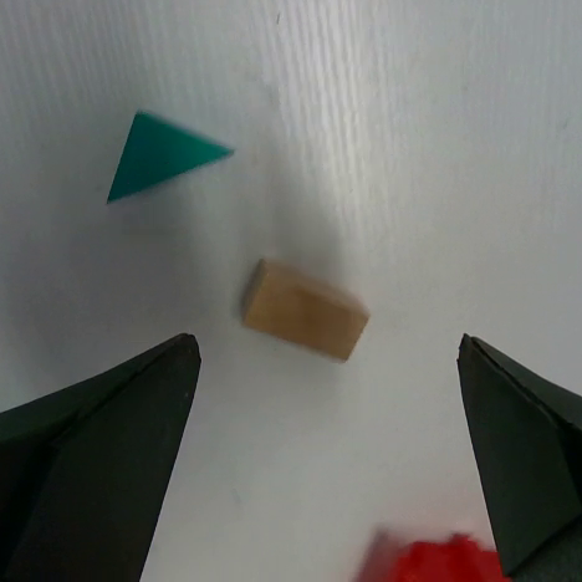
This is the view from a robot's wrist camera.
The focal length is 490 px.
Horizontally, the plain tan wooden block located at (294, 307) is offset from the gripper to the left.
